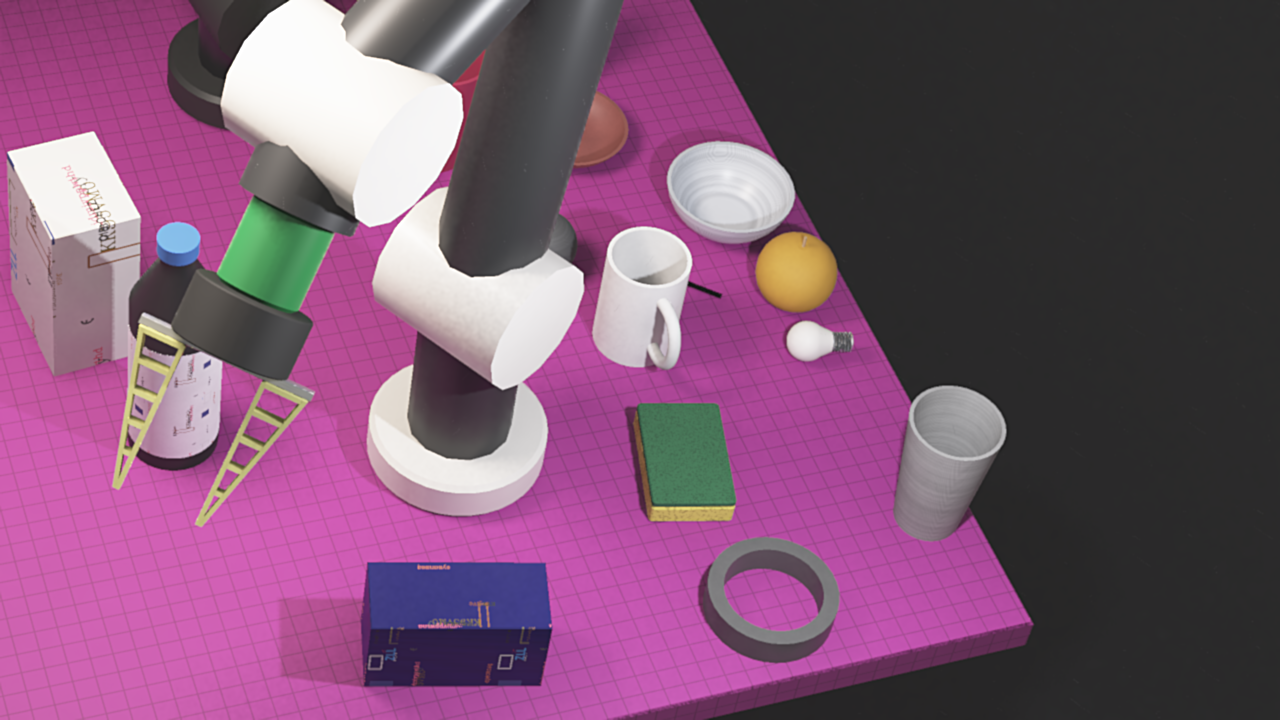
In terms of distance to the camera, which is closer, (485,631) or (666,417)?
(485,631)

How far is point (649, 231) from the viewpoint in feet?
7.232

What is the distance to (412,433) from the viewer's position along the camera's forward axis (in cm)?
210.0

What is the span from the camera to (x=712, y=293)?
90.07 inches

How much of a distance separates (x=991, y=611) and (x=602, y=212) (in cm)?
49.3

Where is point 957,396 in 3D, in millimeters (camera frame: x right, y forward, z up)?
(242, 2113, -28)

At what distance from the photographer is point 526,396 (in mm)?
2144

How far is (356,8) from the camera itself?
1747mm

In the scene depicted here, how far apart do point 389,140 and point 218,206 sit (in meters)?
0.600

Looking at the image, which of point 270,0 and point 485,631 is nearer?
point 485,631

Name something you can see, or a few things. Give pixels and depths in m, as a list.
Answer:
- bulb [816,341]: 2.237 m
- cup [945,459]: 2.063 m

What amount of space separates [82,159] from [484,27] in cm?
46.7

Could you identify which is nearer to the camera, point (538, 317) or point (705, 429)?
point (538, 317)

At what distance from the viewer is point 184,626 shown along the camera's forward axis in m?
1.996

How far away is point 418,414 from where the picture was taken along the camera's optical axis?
207.9 cm

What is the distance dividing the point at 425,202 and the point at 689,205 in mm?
416

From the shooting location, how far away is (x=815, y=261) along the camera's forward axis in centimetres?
225.4

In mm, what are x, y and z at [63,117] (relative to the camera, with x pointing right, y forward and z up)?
(-484, 2326, 204)
